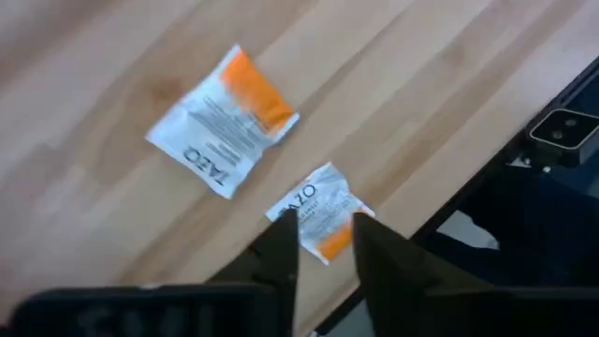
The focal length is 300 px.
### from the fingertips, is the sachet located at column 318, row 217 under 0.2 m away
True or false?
true

